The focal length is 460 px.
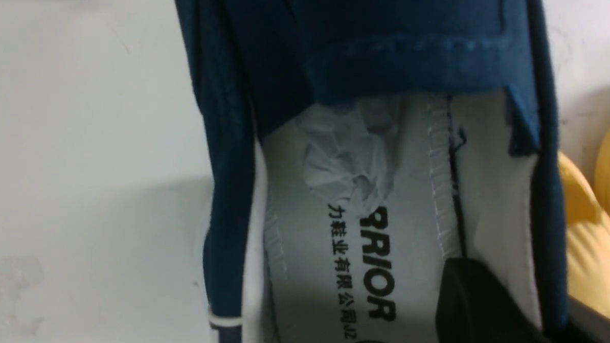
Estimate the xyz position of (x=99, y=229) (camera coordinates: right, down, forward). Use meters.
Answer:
(-0.121, 0.034, 0.271)

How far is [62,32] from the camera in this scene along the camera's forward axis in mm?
258

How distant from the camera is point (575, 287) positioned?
211 millimetres

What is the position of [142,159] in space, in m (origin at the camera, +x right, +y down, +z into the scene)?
(-0.094, -0.007, 0.265)

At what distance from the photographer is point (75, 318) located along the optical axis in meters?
0.278

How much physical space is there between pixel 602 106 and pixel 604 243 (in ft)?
0.259

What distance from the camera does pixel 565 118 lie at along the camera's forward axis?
255 mm

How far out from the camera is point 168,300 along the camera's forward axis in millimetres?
274

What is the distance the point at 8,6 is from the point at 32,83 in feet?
0.143

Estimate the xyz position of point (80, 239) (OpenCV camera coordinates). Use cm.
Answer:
(-13.3, 4.1, 27.2)

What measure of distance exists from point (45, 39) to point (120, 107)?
0.056 metres

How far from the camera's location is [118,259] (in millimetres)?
273

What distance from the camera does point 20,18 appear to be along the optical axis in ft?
0.847

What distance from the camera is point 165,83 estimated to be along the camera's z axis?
0.260 meters

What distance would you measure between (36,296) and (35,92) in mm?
122

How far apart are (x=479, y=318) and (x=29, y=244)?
0.270 meters

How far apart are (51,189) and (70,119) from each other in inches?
1.70

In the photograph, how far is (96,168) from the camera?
26.7 centimetres
